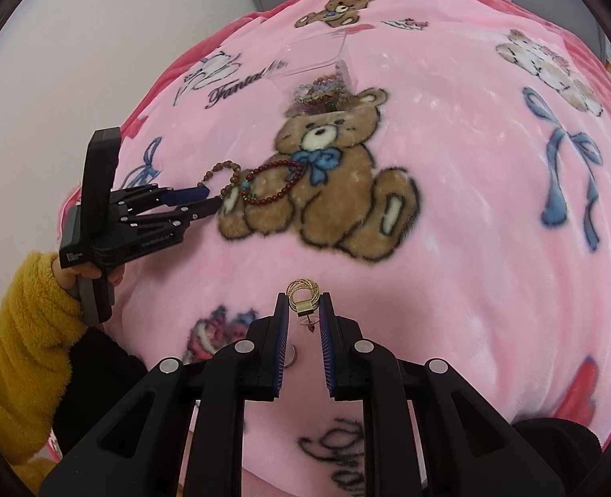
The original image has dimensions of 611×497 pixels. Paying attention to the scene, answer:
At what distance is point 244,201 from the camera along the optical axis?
0.24m

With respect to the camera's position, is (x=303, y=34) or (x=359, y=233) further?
(x=303, y=34)

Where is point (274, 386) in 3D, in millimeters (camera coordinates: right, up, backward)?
(-9, -43, -67)

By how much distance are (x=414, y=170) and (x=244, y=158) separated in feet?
0.62

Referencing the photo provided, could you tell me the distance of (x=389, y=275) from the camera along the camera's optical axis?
0.528 ft

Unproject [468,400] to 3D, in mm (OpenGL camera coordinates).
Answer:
(47, -44, -48)

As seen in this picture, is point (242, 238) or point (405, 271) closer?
point (405, 271)

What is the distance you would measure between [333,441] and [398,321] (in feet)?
0.31

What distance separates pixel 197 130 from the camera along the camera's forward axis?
349mm

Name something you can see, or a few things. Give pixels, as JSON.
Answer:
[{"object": "gold wire earring", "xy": [303, 296]}]

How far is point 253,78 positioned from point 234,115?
0.10 m

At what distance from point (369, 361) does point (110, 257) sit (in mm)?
200

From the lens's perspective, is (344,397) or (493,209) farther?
(493,209)

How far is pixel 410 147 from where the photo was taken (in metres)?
0.19

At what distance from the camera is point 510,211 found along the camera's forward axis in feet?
0.45

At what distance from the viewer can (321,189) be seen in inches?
8.19

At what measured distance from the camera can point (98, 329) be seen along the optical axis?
0.25 meters

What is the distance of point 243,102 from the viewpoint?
33.2cm
